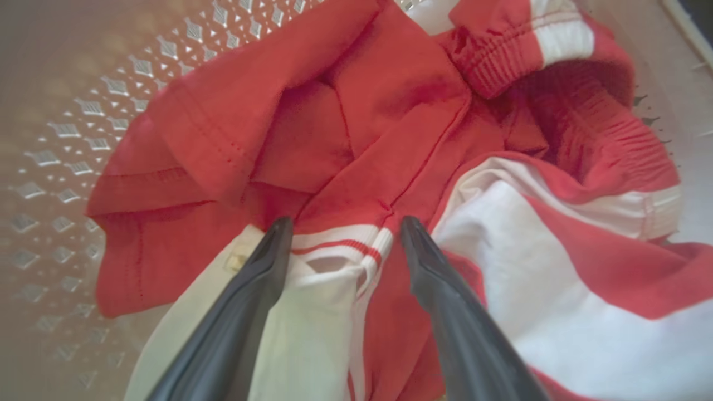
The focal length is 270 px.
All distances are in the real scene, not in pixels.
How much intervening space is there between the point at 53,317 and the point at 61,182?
5.3cm

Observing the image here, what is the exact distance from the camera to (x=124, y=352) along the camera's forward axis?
118 mm

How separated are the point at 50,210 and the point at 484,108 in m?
0.186

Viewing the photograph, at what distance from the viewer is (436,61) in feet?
0.372

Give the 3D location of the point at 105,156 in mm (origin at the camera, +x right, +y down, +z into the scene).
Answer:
(-108, -16, 114)

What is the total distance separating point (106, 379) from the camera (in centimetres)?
10.6

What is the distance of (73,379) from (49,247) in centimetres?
5.2

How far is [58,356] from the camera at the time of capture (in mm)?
95

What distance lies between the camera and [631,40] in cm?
11.8

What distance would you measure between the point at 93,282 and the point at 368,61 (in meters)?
0.158

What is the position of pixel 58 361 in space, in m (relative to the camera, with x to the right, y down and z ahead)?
(-0.112, 0.064, 0.095)

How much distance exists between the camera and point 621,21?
11.7cm

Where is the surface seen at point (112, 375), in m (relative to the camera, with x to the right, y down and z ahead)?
(-0.102, 0.077, 0.109)

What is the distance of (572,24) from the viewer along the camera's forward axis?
9.5 centimetres

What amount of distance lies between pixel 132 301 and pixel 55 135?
77mm

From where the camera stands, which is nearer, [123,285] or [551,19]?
[551,19]

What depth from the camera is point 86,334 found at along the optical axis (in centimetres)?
10.8

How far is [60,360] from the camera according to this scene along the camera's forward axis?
95 millimetres

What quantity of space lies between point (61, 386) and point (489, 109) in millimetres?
204
